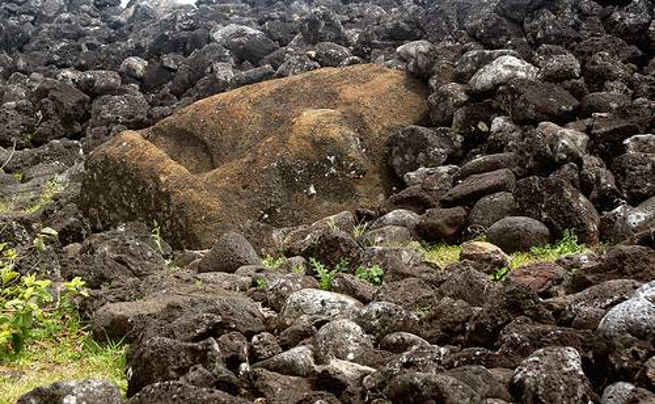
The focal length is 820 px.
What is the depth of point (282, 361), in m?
4.996
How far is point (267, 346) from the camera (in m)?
5.414
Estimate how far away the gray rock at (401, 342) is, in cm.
518.4
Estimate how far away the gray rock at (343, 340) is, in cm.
524.2
